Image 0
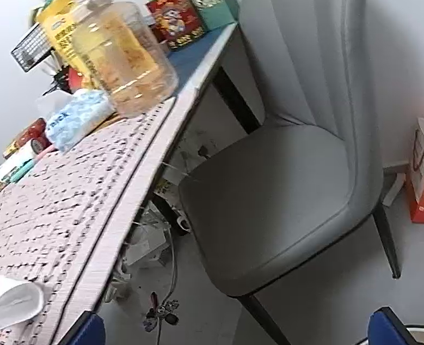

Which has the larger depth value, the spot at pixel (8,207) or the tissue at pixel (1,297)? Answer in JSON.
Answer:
{"value": "spot at pixel (8,207)"}
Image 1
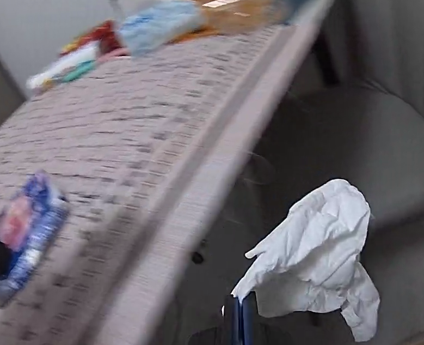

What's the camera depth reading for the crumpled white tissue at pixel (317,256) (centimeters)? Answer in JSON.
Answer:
{"value_cm": 12.1}
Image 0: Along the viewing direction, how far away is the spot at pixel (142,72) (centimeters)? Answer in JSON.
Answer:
{"value_cm": 50.0}
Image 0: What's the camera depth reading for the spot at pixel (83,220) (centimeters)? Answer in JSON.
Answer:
{"value_cm": 35.3}
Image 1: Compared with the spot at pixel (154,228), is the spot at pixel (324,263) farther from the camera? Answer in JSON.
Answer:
{"value": false}
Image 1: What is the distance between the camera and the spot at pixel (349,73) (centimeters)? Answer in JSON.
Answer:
{"value_cm": 80.3}
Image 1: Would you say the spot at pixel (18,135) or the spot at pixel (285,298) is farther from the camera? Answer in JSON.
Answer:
{"value": "spot at pixel (18,135)"}
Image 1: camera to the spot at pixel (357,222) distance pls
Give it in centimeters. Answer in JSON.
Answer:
{"value_cm": 11.9}
